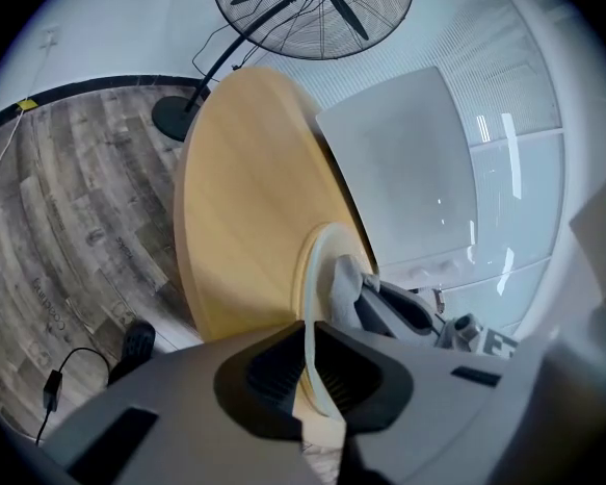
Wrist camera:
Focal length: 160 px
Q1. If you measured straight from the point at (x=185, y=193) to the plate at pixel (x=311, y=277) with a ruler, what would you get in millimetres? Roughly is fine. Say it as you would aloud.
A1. one hundred twelve millimetres

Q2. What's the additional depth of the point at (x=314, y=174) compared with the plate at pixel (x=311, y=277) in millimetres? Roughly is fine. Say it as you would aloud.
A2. seventy-seven millimetres

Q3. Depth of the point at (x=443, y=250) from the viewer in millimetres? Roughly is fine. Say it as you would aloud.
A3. two hundred seventy-six millimetres

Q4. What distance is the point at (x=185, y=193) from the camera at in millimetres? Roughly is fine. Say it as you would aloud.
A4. sixty-seven millimetres

